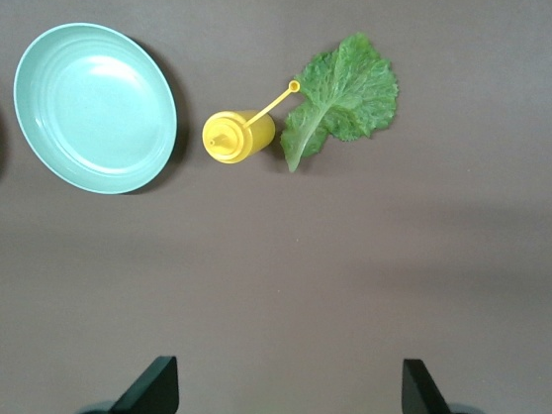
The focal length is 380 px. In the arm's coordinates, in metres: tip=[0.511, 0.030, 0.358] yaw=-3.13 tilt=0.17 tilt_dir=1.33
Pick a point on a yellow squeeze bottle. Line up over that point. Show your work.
Yellow squeeze bottle: pixel (233, 135)
Spot straight below the gripper: (319, 197)
Error right in the image ~ -0.071 m
Error up in the image ~ 0.088 m
Image right, in the arm's axes = (cos(yaw), sin(yaw)) = (cos(-3.13), sin(-3.13)) = (-1.000, -0.012)
Image up, in the arm's axes = (-sin(yaw), cos(yaw)) = (0.012, -1.000)
Move = error right * image right + error up * image up = -0.071 * (-1.000, -0.012) + 0.088 * (0.012, -1.000) = (0.072, -0.087) m
New position = tip + move = (0.511, 0.030) + (0.072, -0.087) = (0.583, -0.057) m
Distance to move = sqrt(0.072**2 + (-0.087)**2) = 0.113 m
Lined up to begin with (within 0.02 m)? 0.113 >= 0.02, so no
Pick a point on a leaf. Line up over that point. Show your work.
Leaf: pixel (348, 82)
Spot straight below the gripper: (319, 197)
Error right in the image ~ 0.036 m
Error up in the image ~ 0.142 m
Image right, in the arm's axes = (cos(yaw), sin(yaw)) = (cos(-3.13), sin(-3.13)) = (-1.000, -0.012)
Image up, in the arm's axes = (-sin(yaw), cos(yaw)) = (0.012, -1.000)
Move = error right * image right + error up * image up = 0.036 * (-1.000, -0.012) + 0.142 * (0.012, -1.000) = (-0.034, -0.142) m
New position = tip + move = (0.511, 0.030) + (-0.034, -0.142) = (0.477, -0.112) m
Distance to move = sqrt((-0.034)**2 + (-0.142)**2) = 0.146 m
Lined up to begin with (within 0.02 m)? 0.146 >= 0.02, so no
